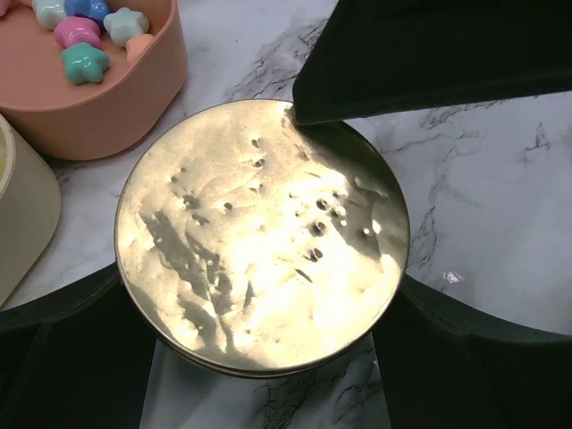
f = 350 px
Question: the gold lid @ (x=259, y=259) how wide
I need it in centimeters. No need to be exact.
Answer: It measures about 8 centimeters.

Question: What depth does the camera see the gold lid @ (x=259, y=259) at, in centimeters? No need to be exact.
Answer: It's about 9 centimeters away.

